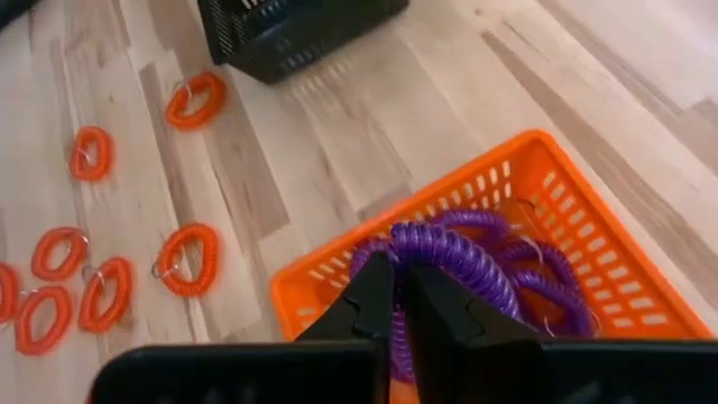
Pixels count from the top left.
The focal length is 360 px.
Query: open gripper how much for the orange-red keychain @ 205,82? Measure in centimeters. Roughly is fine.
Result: 6cm
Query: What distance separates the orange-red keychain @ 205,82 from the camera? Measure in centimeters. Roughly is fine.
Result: 32cm
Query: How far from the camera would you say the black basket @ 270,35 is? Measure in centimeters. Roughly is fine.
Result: 24cm
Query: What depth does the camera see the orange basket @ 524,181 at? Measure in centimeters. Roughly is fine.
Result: 19cm
